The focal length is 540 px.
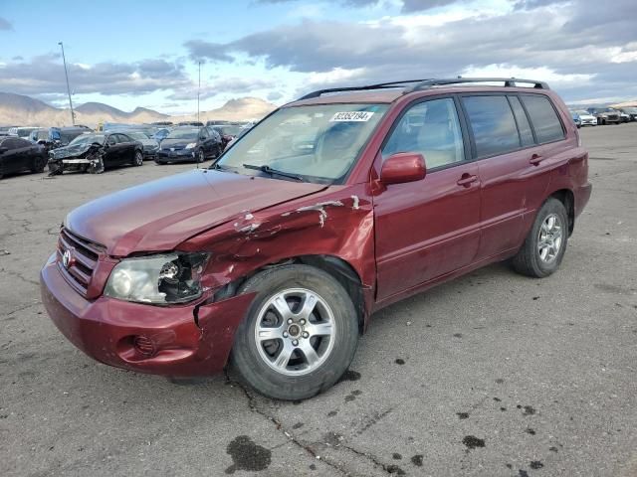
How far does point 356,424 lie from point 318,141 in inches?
75.4

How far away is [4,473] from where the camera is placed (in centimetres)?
249

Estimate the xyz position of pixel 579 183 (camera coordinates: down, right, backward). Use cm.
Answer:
(-53, 251, -515)

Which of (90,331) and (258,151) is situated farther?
(258,151)

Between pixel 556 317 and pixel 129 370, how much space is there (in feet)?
10.1

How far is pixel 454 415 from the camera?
2834mm

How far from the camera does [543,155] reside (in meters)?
4.66

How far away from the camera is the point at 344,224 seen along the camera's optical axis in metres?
3.12

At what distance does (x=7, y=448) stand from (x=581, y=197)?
507 centimetres

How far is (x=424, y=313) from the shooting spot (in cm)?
423

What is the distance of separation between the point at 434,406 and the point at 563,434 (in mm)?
644

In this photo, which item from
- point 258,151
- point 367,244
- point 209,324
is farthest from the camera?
point 258,151

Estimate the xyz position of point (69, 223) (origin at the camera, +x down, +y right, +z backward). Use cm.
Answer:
(-10, -155, -333)

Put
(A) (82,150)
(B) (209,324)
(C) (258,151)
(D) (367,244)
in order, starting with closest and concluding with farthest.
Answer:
(B) (209,324), (D) (367,244), (C) (258,151), (A) (82,150)

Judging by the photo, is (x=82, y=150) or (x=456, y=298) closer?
(x=456, y=298)

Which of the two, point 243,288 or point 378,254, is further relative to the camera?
point 378,254

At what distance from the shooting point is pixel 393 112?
3.54m

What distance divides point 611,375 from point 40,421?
3257 millimetres

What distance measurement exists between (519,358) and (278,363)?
1593 mm

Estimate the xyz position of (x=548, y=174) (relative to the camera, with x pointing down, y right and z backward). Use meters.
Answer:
(-0.56, 2.00, -4.67)

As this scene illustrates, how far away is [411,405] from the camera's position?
2.95m

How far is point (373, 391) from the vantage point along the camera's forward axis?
10.2ft

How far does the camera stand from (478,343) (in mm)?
3691
